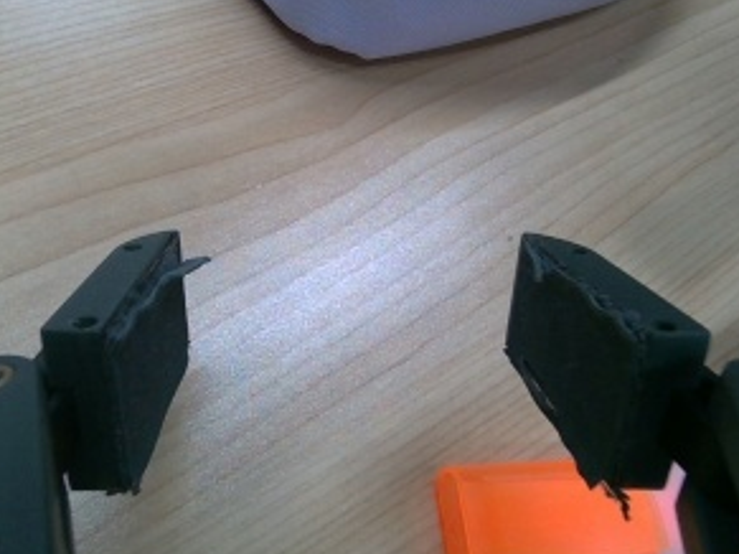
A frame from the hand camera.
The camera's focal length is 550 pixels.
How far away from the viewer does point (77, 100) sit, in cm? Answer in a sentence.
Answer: Point (77, 100) sits 14.0 centimetres from the camera.
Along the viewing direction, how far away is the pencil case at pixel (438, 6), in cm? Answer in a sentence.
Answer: In camera coordinates, the pencil case at pixel (438, 6) has a depth of 15.8 centimetres.
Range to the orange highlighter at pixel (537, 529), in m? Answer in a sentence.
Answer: In camera coordinates, the orange highlighter at pixel (537, 529) has a depth of 0.108 metres.
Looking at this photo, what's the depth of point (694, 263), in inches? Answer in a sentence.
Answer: The distance between the lens and point (694, 263) is 6.9 inches.
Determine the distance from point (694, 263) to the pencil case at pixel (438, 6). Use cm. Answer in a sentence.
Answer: The 3D distance between point (694, 263) and the pencil case at pixel (438, 6) comes to 10.8 centimetres.
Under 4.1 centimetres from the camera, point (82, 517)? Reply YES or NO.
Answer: NO.
